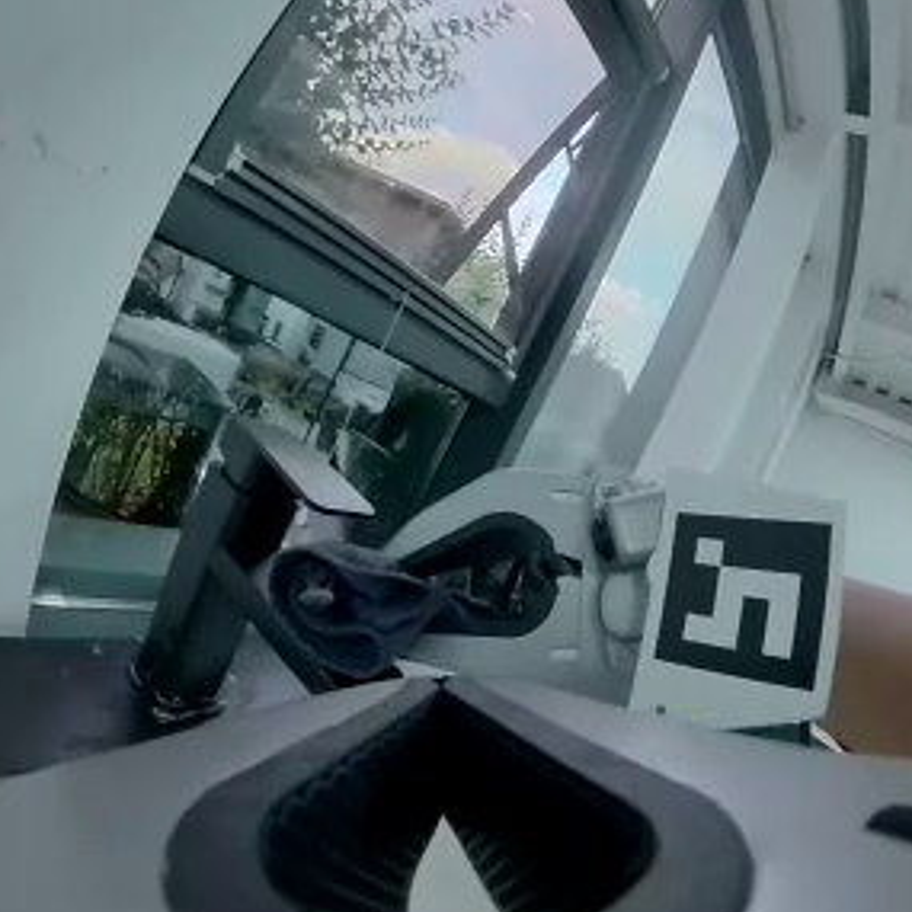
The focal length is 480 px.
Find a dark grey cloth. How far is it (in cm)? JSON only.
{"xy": [353, 609], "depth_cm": 18.4}
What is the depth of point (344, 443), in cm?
88.1
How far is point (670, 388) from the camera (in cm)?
165.3
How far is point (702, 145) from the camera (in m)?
1.31
